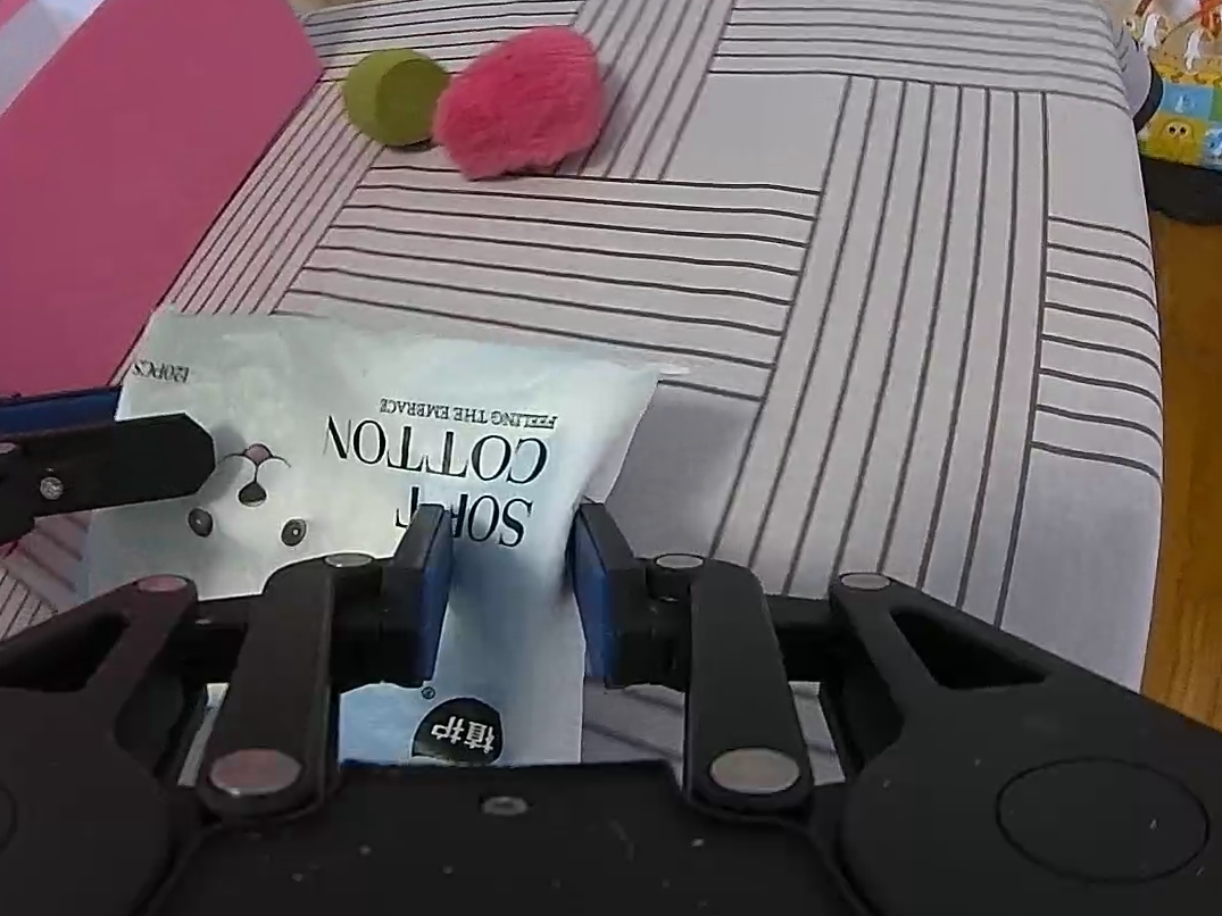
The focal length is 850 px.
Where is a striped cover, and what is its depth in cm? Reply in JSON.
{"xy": [856, 202], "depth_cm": 23.5}
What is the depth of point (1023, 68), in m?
0.242
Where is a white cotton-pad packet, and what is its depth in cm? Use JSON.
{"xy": [339, 429], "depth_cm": 16.6}
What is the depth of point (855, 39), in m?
0.280
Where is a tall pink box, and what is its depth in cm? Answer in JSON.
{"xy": [3, 239], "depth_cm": 27.0}
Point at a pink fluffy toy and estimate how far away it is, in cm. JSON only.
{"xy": [528, 105], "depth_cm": 27.4}
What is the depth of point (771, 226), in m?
0.242
